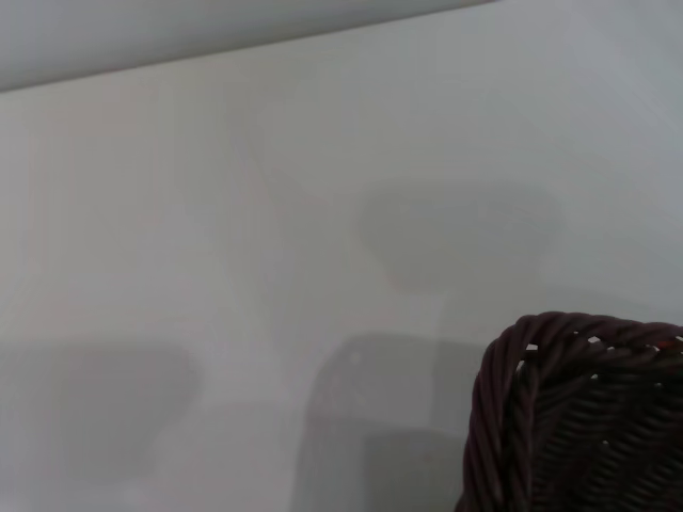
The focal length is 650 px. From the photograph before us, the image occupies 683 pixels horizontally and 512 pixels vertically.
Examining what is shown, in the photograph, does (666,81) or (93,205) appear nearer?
(93,205)

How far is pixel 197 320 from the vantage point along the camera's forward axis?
27.7cm

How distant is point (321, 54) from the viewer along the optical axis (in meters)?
0.360

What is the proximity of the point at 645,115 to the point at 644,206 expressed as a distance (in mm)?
67

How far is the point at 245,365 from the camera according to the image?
273 mm

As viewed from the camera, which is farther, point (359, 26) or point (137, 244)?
point (359, 26)

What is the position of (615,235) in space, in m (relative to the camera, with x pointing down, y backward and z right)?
(-0.012, -0.338, 0.145)

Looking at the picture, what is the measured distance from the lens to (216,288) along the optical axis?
286 millimetres

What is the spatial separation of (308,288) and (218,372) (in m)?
0.056

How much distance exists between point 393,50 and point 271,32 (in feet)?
0.228

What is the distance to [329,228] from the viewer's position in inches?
12.29

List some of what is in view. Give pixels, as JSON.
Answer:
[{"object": "basket", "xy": [566, 417]}]

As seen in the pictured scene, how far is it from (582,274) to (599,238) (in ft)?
0.085

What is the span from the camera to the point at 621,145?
36.9cm

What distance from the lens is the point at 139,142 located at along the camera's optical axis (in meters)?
0.307

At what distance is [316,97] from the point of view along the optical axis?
0.346m

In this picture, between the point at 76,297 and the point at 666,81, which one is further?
the point at 666,81

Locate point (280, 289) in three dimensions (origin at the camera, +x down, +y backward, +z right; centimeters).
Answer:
(1.4, -29.3, -2.4)
